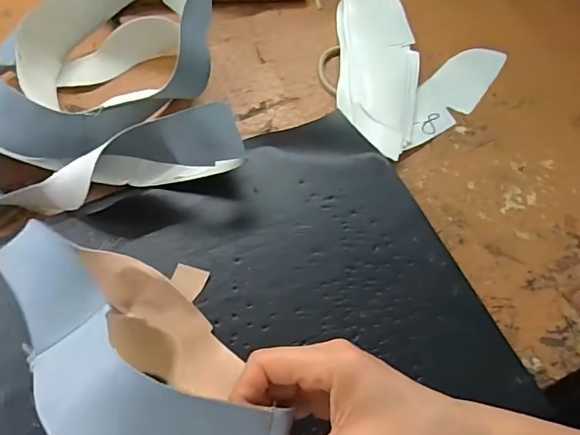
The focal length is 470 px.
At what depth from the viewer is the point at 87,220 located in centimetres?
39.9

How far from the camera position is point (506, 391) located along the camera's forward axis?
0.356 m

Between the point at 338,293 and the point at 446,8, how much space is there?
37.2 centimetres

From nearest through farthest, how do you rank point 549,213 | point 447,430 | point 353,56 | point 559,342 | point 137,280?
1. point 447,430
2. point 137,280
3. point 559,342
4. point 549,213
5. point 353,56

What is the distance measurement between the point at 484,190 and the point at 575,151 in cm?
11.0

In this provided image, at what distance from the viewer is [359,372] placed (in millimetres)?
246

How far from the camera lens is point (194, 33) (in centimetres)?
37.9

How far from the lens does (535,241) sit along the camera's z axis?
0.435m

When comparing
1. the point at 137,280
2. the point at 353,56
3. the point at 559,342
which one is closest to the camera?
the point at 137,280

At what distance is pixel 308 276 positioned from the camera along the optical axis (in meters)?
0.388

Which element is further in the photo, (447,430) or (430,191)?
(430,191)

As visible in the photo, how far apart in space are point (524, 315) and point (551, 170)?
0.511ft

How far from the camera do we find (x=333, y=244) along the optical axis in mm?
401

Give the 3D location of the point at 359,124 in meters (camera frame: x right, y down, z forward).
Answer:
(0.069, -0.092, 0.473)

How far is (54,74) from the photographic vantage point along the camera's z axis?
1.555 feet

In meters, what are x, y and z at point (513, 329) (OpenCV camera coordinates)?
(0.186, 0.093, 0.399)

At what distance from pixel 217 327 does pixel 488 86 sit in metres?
0.376

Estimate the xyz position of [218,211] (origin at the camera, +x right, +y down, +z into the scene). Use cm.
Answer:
(-6.3, -0.6, 41.4)

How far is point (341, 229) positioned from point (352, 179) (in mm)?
50

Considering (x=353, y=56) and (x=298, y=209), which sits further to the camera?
(x=353, y=56)

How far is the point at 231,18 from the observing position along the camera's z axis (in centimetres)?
53.4

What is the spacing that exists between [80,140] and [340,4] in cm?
32.6

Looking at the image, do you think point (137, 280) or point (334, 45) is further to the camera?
point (334, 45)
